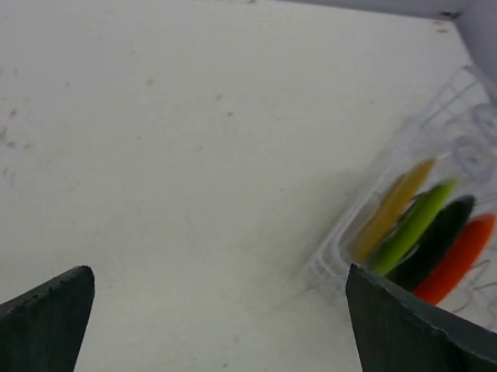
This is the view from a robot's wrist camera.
### Hey, how would you shift the yellow plate at (406, 184) so it ends up where the orange plate at (473, 239) is? Use the camera's left/right, up/down and forward/back. In millimeters, please.
63 mm to the right / 58 mm down / 17 mm back

### Say left or right: where is the gripper relative to the lime green plate at (411, 225) in the picture?
Left

